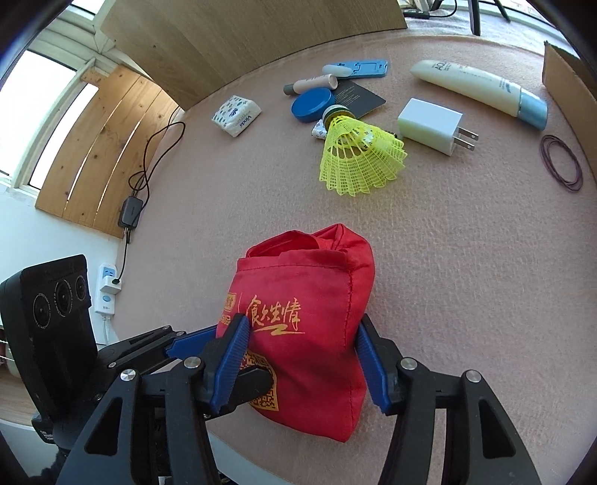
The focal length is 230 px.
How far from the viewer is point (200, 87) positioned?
0.388 metres

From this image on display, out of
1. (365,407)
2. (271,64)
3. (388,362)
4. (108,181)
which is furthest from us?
(108,181)

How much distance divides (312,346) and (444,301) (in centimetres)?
8.9

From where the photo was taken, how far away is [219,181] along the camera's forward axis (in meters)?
0.269

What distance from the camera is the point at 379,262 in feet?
0.493

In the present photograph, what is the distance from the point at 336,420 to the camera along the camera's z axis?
4.01 inches

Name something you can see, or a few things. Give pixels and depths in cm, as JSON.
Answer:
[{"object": "yellow shuttlecock", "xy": [358, 156], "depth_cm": 14.6}]

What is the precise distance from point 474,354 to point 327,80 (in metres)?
0.283

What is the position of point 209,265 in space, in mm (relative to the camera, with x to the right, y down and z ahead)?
(-99, 8, 239)

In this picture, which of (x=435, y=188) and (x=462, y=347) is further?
(x=435, y=188)

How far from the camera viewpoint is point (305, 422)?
105mm

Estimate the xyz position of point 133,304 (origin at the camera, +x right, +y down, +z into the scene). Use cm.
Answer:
(-30.8, 8.4, 33.9)

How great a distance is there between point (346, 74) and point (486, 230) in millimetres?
218

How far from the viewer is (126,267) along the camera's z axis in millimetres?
392

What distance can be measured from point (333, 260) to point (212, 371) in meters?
0.071

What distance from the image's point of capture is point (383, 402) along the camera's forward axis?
65mm

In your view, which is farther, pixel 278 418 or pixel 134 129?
pixel 134 129

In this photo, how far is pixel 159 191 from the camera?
0.379 metres
